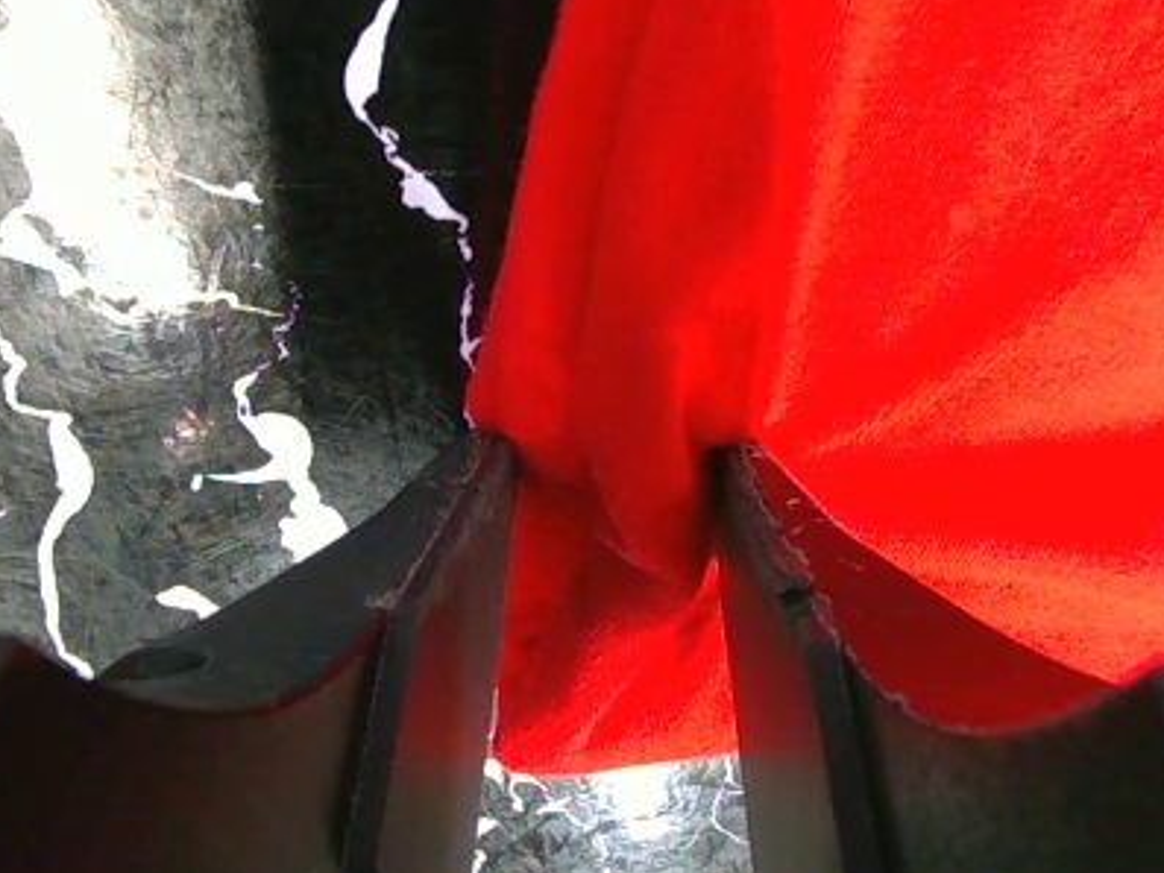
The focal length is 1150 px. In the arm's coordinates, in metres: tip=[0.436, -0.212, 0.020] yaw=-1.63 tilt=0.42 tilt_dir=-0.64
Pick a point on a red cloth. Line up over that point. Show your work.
Red cloth: at (1048, 121)
Going straight down, the gripper lands at: (611, 463)
Gap right in the picture: about 0.051 m
Gap up in the picture: about 0.044 m
Picture right, in the arm's axes = (cos(yaw), sin(yaw)) = (cos(-1.63), sin(-1.63)) = (-0.059, -0.998)
Picture up, in the arm's axes = (-sin(yaw), cos(yaw)) = (0.998, -0.059)
Move = gap right * picture right + gap up * picture up = 0.051 * (-0.059, -0.998) + 0.044 * (0.998, -0.059) = (0.041, -0.053) m
New position = tip + move = (0.436, -0.212) + (0.041, -0.053) = (0.477, -0.265) m
Length of the move = sqrt(0.041^2 + (-0.053)^2) = 0.067 m
Lined up to begin with (within 0.02 m)? 0.067 >= 0.02, so no
